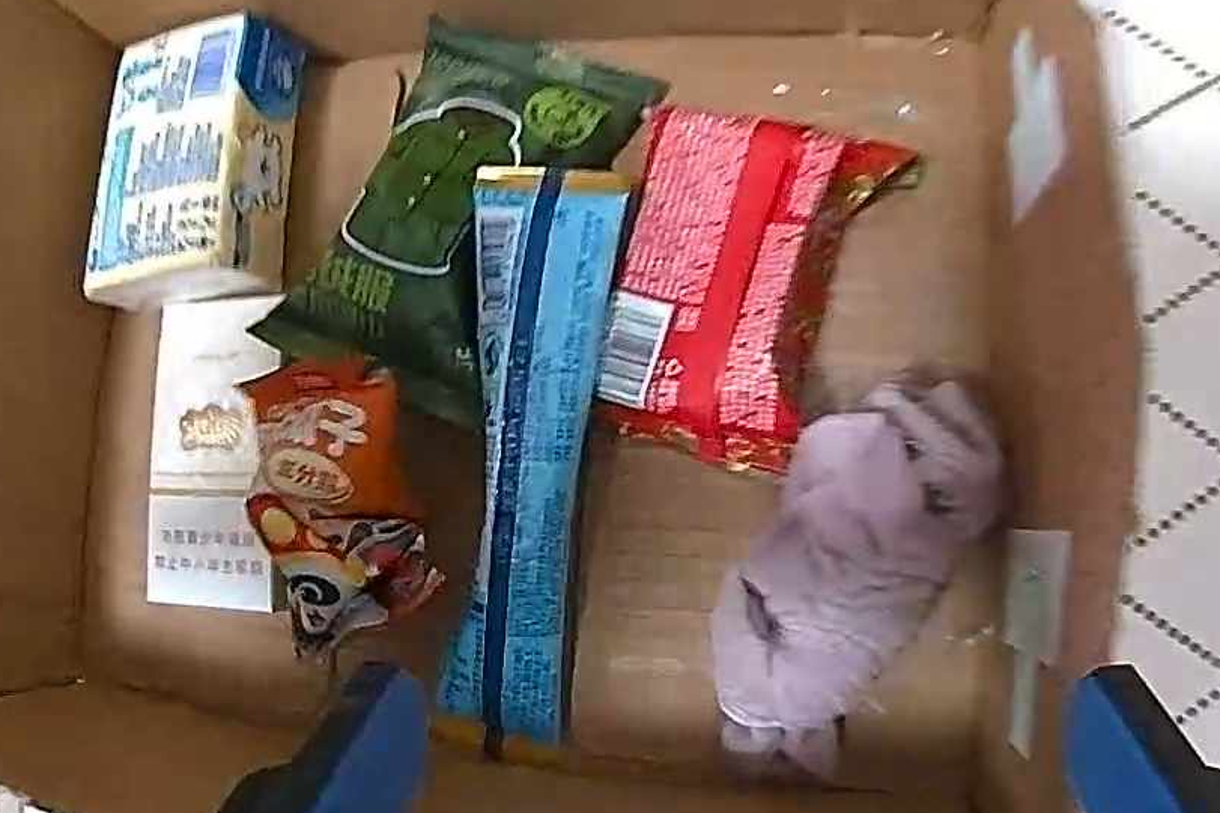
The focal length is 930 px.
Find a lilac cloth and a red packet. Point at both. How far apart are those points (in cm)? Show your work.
Lilac cloth: at (895, 485), depth: about 21.4 cm
Red packet: at (745, 207), depth: about 24.9 cm
Gap across the image: about 8.1 cm
Depth gap = 24.9 - 21.4 = 3.5 cm
Total distance = sqrt(gap across the image^2 + depth gap^2) = sqrt(8.1^2 + 3.5^2) = 8.8 cm
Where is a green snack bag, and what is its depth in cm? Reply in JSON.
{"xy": [486, 98], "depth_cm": 26.2}
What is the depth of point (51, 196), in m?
0.26
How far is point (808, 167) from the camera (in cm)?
24.5
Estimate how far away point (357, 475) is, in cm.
23.1
